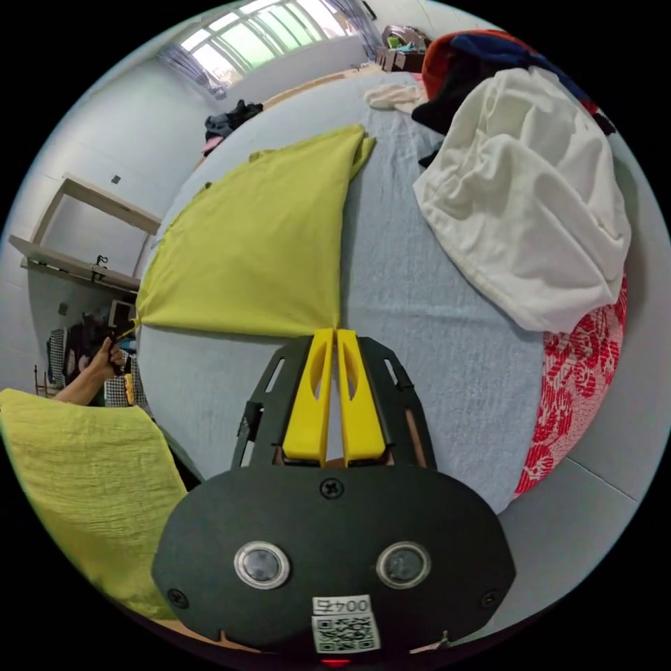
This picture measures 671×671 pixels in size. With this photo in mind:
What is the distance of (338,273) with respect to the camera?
0.26m

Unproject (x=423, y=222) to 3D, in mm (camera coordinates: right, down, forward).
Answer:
(131, -170, 235)

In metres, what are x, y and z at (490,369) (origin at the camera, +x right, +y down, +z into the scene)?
(0.184, 0.034, 0.184)

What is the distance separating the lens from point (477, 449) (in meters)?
0.17

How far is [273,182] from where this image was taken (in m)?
0.37

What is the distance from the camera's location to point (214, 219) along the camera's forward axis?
1.482 ft

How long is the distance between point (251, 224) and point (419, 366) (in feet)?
1.40

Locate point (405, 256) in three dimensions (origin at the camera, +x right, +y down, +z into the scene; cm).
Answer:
(9.8, -11.3, 24.1)

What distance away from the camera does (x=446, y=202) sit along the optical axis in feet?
0.65

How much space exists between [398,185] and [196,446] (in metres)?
0.67

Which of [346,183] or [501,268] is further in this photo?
[346,183]

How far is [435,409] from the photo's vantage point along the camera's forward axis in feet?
0.67

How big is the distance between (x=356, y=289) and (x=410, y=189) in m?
0.20

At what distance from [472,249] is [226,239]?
1.639 feet

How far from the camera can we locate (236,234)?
38.1 centimetres

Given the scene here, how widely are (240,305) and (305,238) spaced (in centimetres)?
16.9

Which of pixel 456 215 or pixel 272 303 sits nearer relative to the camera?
pixel 456 215

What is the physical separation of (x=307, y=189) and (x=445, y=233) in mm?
267

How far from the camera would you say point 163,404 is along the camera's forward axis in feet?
1.44

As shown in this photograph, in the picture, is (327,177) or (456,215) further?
(327,177)

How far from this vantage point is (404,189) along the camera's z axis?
0.827 ft
